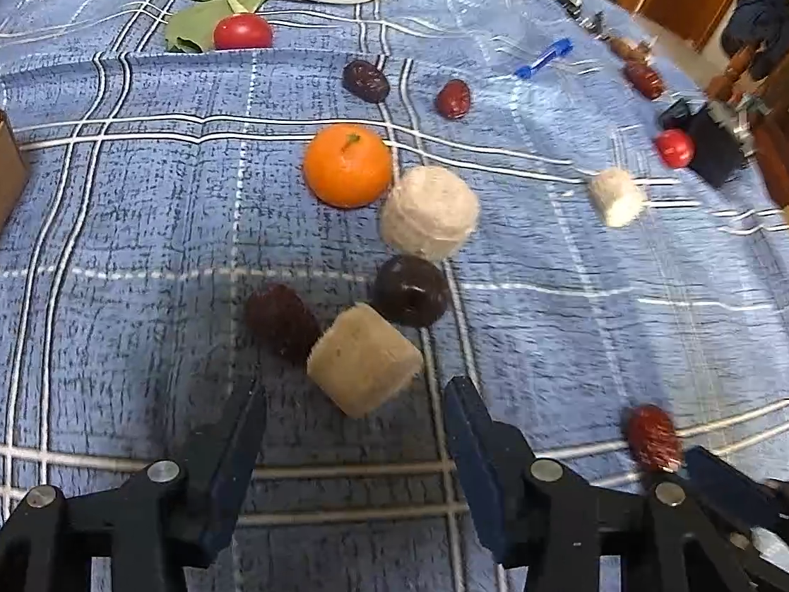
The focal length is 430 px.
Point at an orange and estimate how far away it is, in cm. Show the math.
Location: (347, 161)
Opposite edges: (303, 166), (390, 166)
Apparent size = 390 - 303 = 87 px
True size ≈ 3.4 cm
Depth = focal length * true size / apparent size = 430 * 3.4 / 87 = 16.8 cm
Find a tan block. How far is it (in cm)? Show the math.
Location: (363, 362)
Opposite edges: (328, 395), (395, 328)
Apparent size = sqrt((395 - 328)^2 + (395 - 328)^2) = 95 px
True size ≈ 2.8 cm
Depth = focal length * true size / apparent size = 430 * 2.8 / 95 = 12.7 cm
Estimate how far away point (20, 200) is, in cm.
15.3
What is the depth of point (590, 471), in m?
0.135
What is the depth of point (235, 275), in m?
0.152
